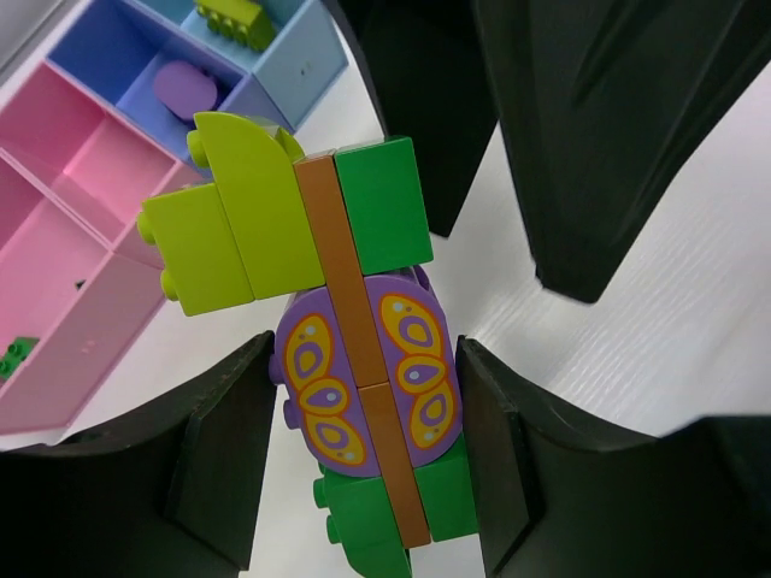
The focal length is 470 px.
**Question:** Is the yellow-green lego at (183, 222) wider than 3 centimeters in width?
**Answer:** no

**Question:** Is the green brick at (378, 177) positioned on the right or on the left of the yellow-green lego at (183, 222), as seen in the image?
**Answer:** right

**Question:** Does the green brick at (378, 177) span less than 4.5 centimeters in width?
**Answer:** yes

